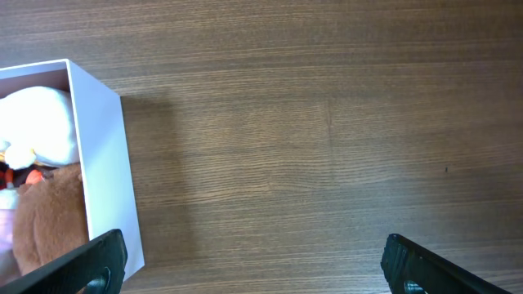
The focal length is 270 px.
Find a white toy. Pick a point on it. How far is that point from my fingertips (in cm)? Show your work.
Where the fingertips would meet: pixel (258, 243), depth ≈ 9.5 cm
White toy: pixel (37, 130), depth ≈ 22.0 cm
Ahead = object depth - fingertip depth = 22.0 - 9.5 = 12.5 cm
Right of the fingertips ≈ -18.6 cm
Down from the fingertips ≈ -4.8 cm
Total distance = sqrt(ahead^2 + right^2 + down^2) = sqrt(12.5^2 + (-18.6)^2 + (-4.8)^2) = 22.9 cm
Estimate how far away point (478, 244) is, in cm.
29.9
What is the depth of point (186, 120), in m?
0.302
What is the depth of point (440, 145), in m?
0.314
